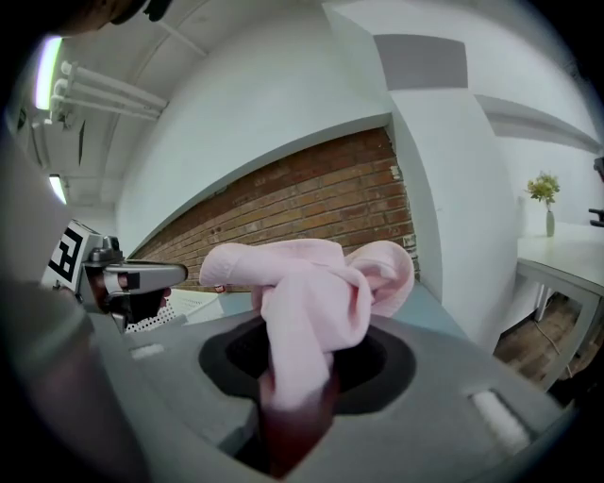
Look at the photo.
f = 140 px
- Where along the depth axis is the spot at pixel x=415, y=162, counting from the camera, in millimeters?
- Its depth is about 388 mm.
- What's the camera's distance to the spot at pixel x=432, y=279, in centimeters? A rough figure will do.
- 43 cm.
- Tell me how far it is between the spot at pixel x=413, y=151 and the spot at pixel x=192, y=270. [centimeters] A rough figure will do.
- It comes to 161 cm.
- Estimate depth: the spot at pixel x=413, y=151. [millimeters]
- 372 mm, roughly.
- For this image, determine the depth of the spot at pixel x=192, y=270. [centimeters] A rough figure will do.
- Roughly 103 cm from the viewpoint.
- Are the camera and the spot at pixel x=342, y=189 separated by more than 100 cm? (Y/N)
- N
